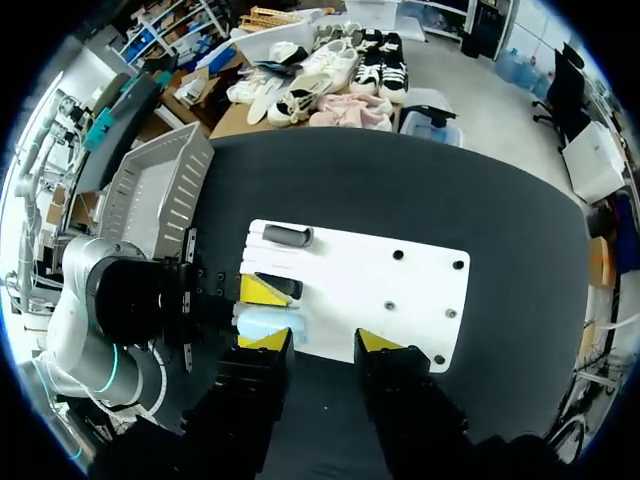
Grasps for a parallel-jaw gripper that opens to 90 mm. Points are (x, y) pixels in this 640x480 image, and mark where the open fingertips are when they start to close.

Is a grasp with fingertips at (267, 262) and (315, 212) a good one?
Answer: No

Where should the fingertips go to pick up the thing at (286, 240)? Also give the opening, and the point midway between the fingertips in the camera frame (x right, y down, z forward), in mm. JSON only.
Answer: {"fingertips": [[269, 217], [316, 260]], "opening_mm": 88, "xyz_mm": [-42, -17, 262]}

